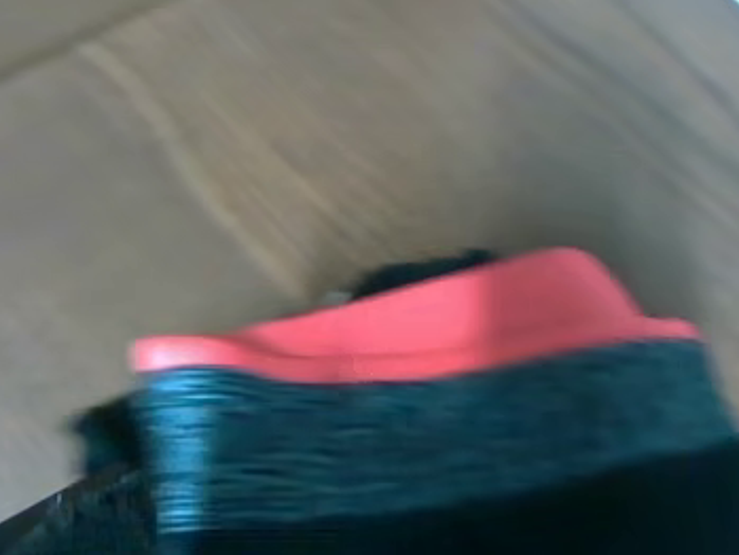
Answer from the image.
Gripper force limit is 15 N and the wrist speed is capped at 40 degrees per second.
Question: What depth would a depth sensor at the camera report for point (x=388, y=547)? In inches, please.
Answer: 8.9 inches

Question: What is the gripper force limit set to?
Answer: 15 N

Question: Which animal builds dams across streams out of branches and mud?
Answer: The beaver

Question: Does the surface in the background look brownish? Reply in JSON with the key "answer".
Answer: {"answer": "yes"}

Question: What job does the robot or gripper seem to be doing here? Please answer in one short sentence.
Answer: It seems to be handling a piece of dark fabric with a pinkish-red band.

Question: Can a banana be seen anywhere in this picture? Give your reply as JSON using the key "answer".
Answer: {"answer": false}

